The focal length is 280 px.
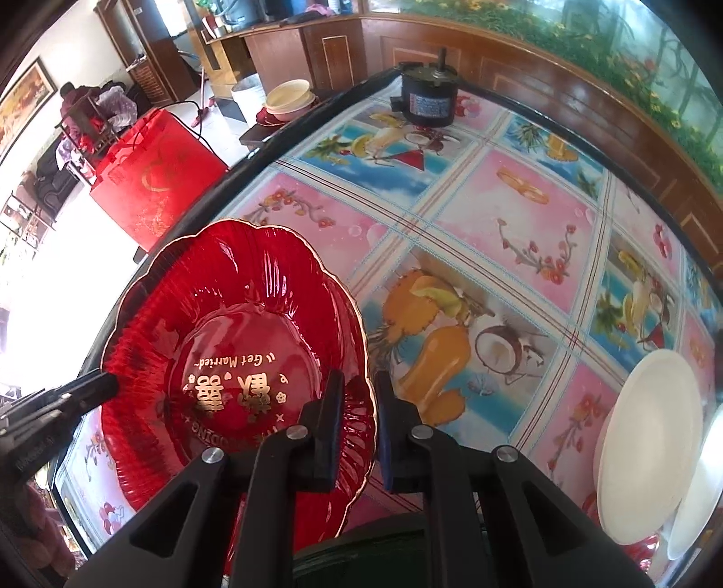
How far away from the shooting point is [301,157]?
9.24 inches

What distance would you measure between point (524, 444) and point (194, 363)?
0.226 m

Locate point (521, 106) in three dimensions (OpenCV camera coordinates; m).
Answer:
(0.205, -0.251, 0.238)

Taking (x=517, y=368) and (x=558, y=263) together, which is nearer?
(x=517, y=368)

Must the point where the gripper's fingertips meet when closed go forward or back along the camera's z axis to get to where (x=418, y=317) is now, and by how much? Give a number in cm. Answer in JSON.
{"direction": "forward", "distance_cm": 3.9}

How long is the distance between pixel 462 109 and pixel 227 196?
0.272 m

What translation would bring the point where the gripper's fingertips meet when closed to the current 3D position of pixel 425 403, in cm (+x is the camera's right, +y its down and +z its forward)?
(3.7, 1.9, 2.1)

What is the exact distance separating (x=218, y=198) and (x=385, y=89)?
0.244 metres

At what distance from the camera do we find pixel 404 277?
0.586 ft

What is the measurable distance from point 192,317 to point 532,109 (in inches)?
17.14

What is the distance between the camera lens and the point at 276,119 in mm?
665

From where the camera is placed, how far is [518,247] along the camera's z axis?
7.03 inches

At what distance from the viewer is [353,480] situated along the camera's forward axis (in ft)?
0.340

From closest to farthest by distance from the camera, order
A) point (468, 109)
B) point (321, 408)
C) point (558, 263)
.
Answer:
point (321, 408), point (558, 263), point (468, 109)

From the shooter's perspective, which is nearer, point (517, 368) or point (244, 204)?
point (517, 368)

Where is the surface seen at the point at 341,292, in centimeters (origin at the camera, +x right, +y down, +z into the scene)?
(-0.8, -0.6, 13.5)

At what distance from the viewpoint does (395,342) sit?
0.540 feet

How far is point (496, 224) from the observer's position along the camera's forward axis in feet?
0.613

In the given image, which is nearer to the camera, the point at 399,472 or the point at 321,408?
the point at 399,472

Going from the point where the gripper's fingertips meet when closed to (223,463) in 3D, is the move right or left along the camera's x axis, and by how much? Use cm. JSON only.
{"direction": "left", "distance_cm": 3.9}

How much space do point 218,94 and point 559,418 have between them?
2416 millimetres

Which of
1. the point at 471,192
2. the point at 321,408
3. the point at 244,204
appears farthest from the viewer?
the point at 244,204

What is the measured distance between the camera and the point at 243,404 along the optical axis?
158 mm

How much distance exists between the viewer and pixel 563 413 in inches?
5.29

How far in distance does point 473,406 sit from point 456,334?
4.5 cm

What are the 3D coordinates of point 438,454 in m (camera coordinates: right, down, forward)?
(0.022, 0.040, 0.066)

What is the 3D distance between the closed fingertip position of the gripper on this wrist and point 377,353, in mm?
36
